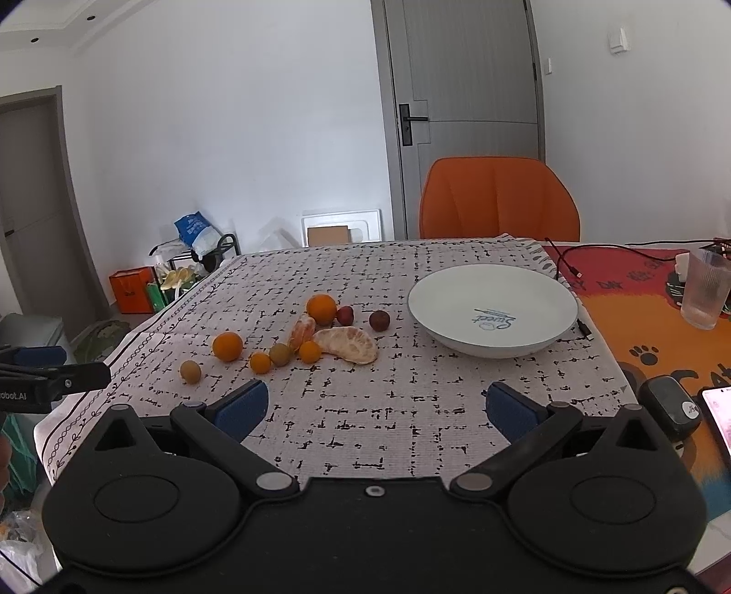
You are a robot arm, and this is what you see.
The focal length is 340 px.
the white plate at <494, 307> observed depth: 43.1 centimeters
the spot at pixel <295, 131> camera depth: 173.3 centimeters
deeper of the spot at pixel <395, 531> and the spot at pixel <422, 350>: The spot at pixel <422, 350>
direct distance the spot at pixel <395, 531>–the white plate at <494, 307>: 41.6 centimeters
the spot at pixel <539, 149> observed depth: 162.1 centimeters
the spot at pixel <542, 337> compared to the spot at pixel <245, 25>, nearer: The spot at pixel <542, 337>
